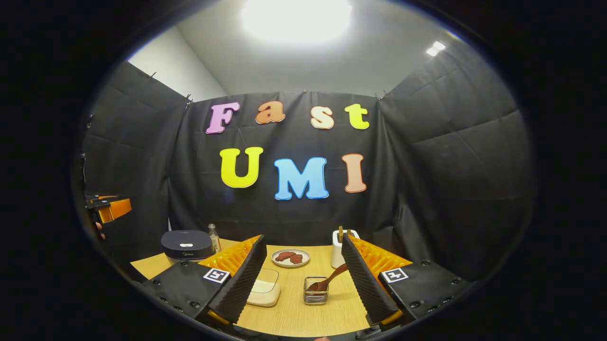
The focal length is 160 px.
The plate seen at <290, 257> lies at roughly 67.3 cm from the camera.
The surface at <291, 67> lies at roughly 194.7 cm from the camera.
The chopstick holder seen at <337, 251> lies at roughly 55.1 cm from the camera.
